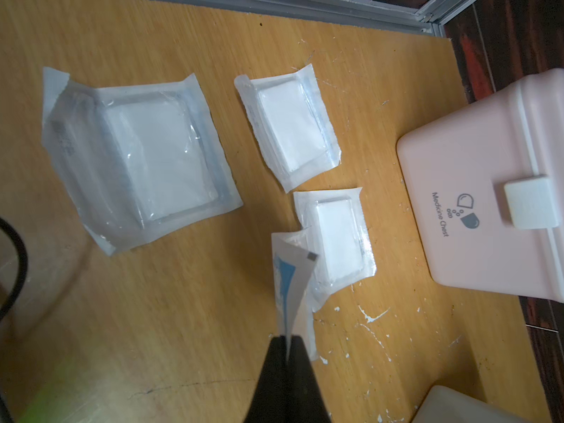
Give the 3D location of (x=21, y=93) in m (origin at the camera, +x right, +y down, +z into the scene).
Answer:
(-0.151, -0.064, 0.138)

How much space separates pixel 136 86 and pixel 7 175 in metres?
0.089

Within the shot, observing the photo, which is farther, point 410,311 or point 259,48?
point 410,311

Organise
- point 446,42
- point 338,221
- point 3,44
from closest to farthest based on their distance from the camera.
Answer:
1. point 3,44
2. point 338,221
3. point 446,42

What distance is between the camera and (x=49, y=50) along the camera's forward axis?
0.486 feet

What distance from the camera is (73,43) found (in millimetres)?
155

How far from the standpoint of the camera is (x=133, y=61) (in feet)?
0.563

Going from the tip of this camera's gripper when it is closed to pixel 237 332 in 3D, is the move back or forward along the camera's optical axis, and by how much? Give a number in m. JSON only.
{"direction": "forward", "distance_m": 0.088}

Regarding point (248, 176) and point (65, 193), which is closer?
point (65, 193)

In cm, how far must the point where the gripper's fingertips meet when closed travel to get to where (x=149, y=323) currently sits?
10.6

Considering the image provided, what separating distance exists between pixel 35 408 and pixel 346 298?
0.773 ft

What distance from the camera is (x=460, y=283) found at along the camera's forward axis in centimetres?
31.1

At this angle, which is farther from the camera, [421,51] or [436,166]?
[421,51]

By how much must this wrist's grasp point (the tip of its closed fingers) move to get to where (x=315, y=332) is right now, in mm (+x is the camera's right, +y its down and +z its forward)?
(31, 55, 128)

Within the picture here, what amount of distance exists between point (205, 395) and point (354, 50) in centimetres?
38.1

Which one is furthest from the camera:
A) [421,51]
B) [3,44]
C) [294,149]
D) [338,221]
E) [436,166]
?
[421,51]

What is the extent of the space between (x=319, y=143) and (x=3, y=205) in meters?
0.233

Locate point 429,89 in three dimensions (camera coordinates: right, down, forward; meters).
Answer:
(0.249, -0.195, 0.405)

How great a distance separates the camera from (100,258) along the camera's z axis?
0.145m

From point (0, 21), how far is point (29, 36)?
1.2 cm

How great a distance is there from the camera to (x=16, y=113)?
0.444 feet

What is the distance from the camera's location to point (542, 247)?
0.231 meters

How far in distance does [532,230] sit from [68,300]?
0.384 metres

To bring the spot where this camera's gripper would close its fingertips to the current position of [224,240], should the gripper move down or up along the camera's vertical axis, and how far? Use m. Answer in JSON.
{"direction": "up", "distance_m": 0.030}

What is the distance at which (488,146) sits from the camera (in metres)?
0.247

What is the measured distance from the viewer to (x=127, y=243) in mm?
150

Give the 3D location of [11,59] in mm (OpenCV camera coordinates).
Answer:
(-157, -83, 138)
